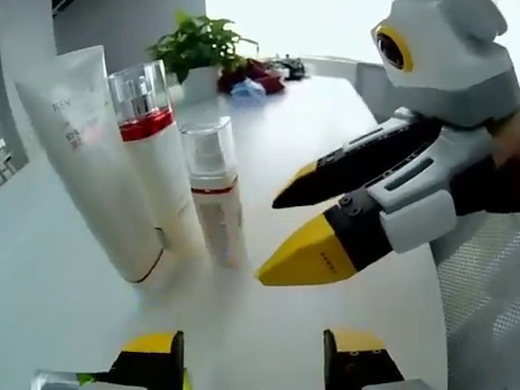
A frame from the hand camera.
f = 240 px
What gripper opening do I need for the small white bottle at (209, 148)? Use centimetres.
2.9 cm
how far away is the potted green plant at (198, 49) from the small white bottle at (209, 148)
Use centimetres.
72.6 cm
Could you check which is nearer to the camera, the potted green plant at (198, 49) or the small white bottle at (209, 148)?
the small white bottle
